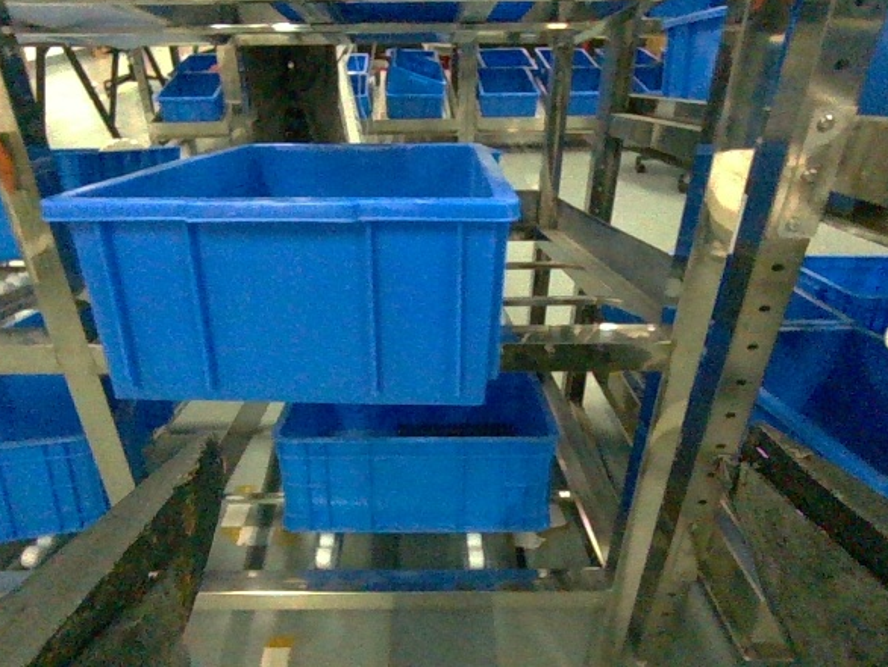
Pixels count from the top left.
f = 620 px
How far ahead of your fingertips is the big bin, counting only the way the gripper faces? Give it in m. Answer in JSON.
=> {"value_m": 0.336}
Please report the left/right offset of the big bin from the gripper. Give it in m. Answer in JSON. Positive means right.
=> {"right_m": -0.112}
